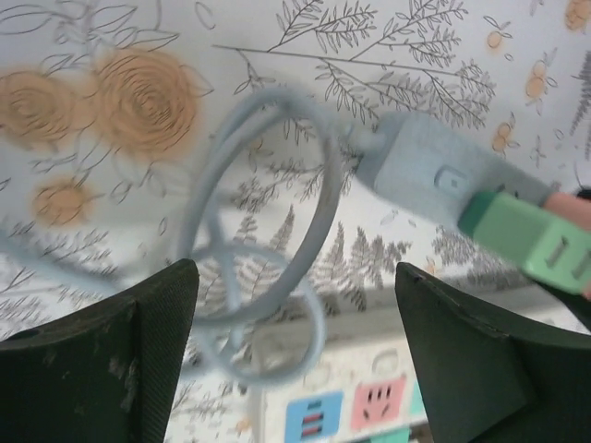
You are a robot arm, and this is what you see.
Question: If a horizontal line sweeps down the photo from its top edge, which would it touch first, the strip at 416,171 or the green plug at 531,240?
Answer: The strip.

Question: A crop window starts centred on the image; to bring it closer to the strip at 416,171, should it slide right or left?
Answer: Right.

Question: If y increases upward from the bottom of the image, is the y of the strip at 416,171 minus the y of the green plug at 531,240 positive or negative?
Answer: Positive.

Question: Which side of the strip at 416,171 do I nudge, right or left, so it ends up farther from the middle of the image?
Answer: Left.

